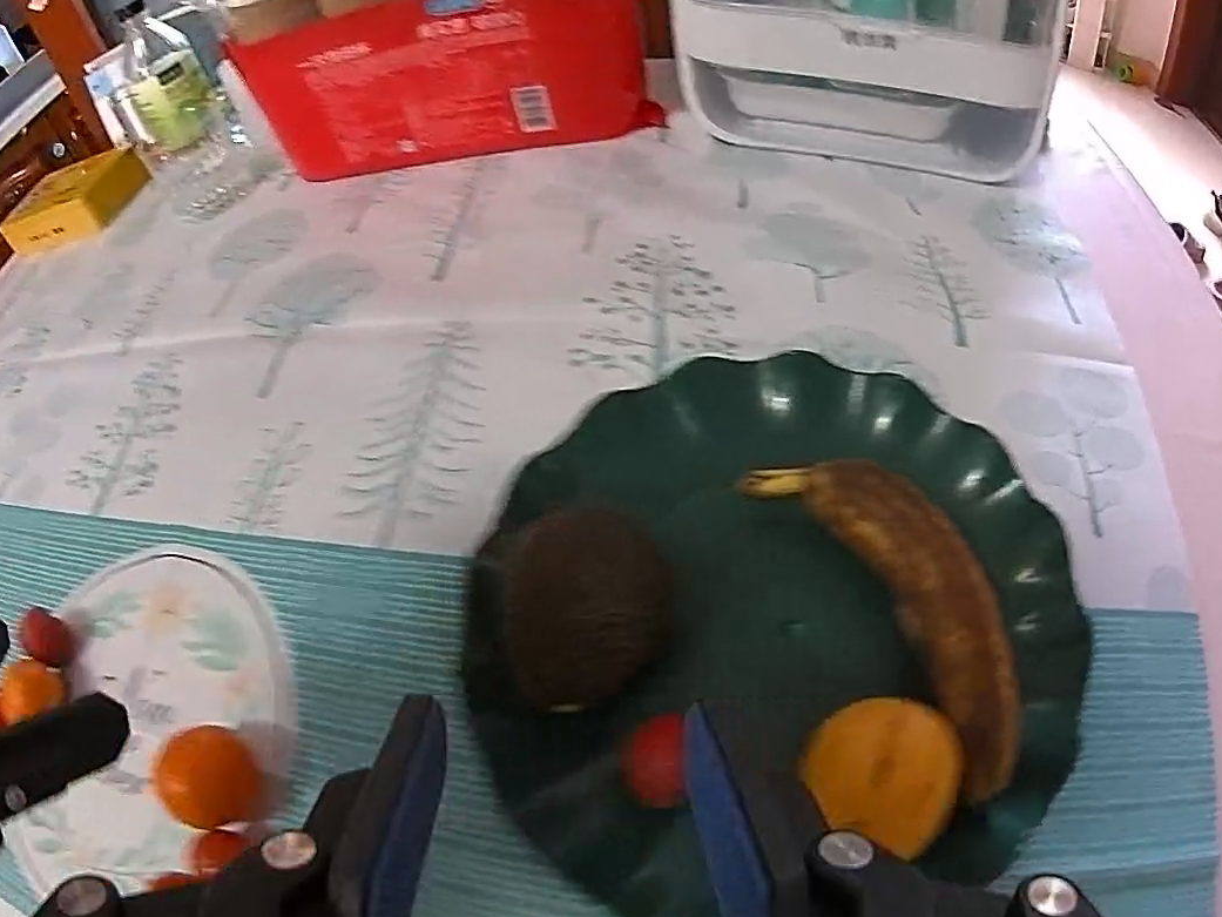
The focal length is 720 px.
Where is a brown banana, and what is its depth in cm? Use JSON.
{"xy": [926, 600], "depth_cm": 22.7}
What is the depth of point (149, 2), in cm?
52.8
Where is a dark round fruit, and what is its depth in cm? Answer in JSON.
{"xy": [580, 612], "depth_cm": 22.9}
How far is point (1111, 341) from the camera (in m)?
0.309
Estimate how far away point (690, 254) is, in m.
0.386
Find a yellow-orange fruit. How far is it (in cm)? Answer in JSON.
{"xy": [885, 776], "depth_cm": 18.2}
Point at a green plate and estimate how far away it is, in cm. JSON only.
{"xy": [797, 412], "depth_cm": 29.6}
